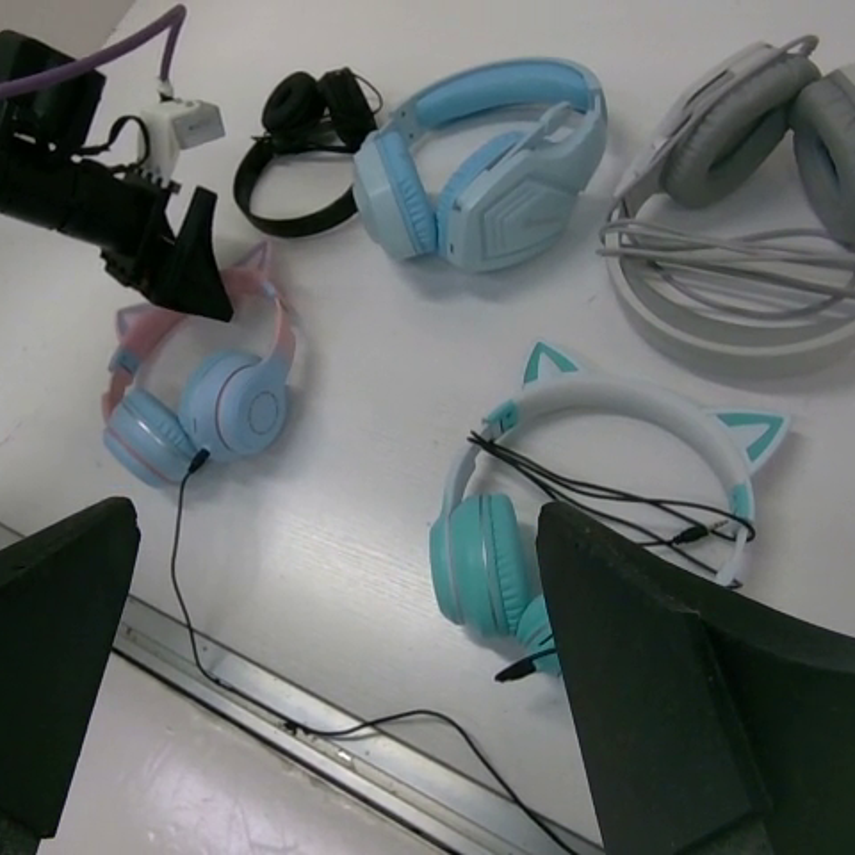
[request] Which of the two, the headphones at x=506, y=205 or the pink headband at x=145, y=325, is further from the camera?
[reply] pink headband
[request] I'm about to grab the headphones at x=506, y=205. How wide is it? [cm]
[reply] 19.1
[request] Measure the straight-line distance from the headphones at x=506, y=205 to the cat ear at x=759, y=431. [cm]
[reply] 22.4
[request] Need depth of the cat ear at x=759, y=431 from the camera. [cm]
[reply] 42.1
